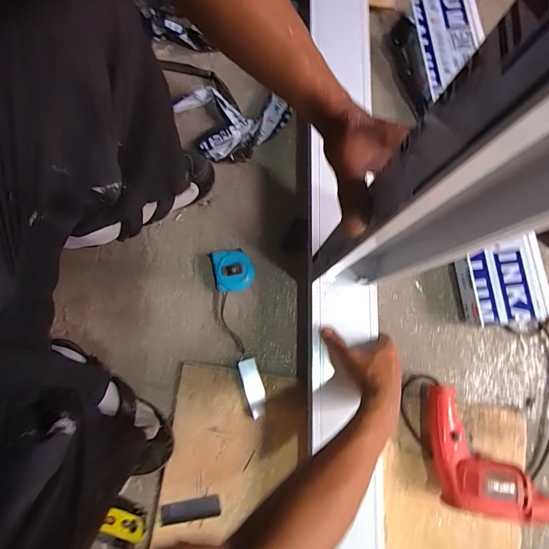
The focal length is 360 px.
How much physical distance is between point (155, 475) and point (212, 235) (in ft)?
1.34

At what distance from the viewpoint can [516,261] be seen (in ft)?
1.94

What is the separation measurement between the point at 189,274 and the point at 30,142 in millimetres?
359

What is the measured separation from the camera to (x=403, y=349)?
0.61 m

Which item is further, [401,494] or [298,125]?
[298,125]

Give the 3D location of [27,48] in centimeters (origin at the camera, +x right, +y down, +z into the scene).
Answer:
(-16.7, -15.4, 24.5)

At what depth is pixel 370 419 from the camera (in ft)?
1.32

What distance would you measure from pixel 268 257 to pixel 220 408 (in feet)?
0.87

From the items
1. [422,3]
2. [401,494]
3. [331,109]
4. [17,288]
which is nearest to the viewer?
[331,109]

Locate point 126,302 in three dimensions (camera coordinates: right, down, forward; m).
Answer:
(-0.255, 0.048, 0.622)

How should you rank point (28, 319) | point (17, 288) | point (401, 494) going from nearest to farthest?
1. point (17, 288)
2. point (28, 319)
3. point (401, 494)

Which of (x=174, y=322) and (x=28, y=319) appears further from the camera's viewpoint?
(x=174, y=322)

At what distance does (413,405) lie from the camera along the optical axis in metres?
0.59

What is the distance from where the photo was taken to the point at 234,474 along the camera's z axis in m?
0.57

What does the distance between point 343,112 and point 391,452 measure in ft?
1.73

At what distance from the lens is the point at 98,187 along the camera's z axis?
0.34m

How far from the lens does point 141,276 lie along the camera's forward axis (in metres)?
0.63

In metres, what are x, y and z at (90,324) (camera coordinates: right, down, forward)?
(-0.313, 0.085, 0.613)

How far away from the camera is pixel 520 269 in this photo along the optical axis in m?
0.59

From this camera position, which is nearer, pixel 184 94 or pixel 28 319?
pixel 28 319

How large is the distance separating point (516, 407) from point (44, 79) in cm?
76.2

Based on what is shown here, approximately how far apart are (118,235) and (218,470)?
1.372ft

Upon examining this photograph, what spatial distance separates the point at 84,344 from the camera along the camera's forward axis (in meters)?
0.60
